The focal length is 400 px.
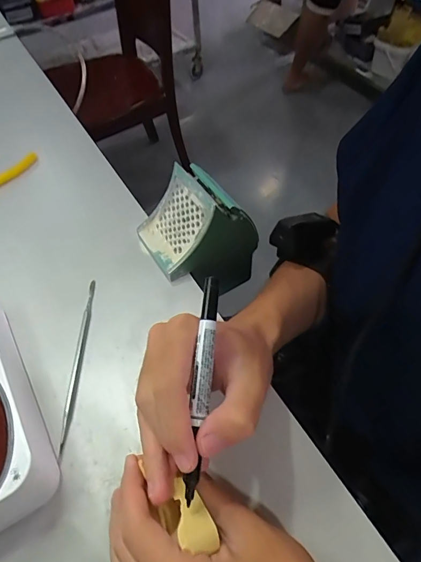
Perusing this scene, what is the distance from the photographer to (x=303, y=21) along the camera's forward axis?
2.268 meters

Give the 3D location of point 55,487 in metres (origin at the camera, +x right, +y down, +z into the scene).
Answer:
(-0.115, 0.153, 0.295)

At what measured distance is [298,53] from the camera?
7.527 ft

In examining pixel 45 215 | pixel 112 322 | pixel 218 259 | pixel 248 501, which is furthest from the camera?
pixel 45 215

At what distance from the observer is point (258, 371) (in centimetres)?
25.7

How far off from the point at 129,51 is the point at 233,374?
226.7 centimetres

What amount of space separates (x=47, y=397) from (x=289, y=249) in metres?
0.257

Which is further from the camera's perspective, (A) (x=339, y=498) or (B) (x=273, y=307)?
(B) (x=273, y=307)

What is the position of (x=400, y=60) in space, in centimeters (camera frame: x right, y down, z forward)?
(91.2, -105.6, 191.2)

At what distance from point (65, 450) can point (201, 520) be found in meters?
0.139

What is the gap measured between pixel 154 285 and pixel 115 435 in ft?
0.495

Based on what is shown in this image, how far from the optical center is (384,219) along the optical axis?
1.065 ft

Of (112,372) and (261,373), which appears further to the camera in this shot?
(112,372)

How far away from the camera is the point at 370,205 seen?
32.6 centimetres

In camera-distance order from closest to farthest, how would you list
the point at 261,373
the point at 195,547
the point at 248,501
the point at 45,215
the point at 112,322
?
the point at 195,547, the point at 261,373, the point at 248,501, the point at 112,322, the point at 45,215

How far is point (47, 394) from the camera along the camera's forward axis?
339mm

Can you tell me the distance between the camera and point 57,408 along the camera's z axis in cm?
33.6

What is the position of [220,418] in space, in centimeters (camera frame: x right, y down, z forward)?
(0.6, 7.7, 22.3)

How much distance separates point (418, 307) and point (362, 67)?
231.0cm

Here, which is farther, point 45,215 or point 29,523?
point 45,215

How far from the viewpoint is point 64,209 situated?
2.177 feet

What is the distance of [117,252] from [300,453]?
605mm

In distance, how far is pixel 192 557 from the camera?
0.207 meters
